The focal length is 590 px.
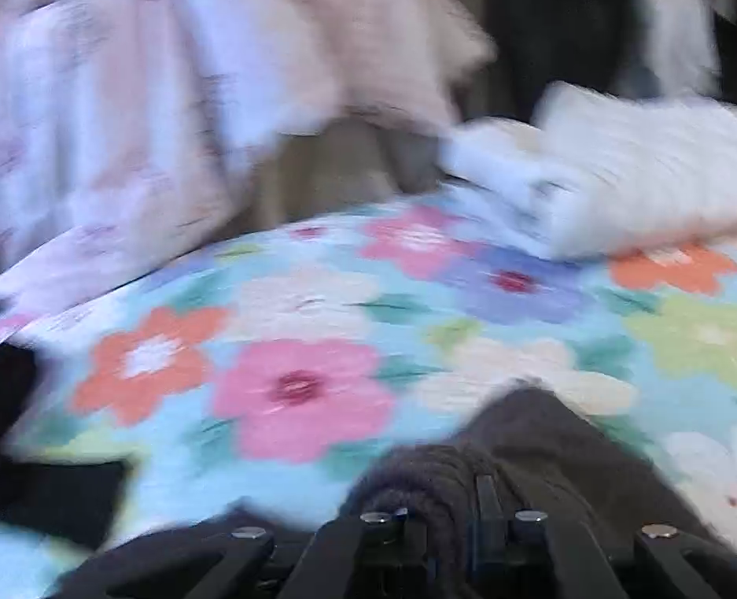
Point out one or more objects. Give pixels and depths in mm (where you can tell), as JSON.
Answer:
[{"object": "bed", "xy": [716, 338], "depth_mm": 487}, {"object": "sweater", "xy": [520, 449]}]

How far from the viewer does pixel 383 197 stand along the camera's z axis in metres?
0.99

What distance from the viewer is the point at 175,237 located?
2.467ft

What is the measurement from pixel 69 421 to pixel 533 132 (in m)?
0.65

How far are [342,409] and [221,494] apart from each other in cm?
12.3

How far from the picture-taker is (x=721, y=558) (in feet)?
0.23

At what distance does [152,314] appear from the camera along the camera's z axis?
2.144ft

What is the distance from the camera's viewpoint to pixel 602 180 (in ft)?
1.94

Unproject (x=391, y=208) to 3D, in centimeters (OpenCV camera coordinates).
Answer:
(3.0, -12.4, 80.2)

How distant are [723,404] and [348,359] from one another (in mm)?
333

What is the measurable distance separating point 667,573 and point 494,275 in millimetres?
576

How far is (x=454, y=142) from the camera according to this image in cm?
73.6

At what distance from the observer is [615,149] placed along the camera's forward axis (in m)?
0.66

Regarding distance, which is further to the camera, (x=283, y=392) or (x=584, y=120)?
(x=584, y=120)

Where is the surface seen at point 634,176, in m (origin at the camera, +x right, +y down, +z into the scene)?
(0.293, -0.144, 0.606)

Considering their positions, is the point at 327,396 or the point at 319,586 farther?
the point at 327,396

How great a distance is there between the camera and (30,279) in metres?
0.70

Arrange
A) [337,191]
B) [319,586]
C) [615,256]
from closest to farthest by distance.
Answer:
[319,586]
[615,256]
[337,191]
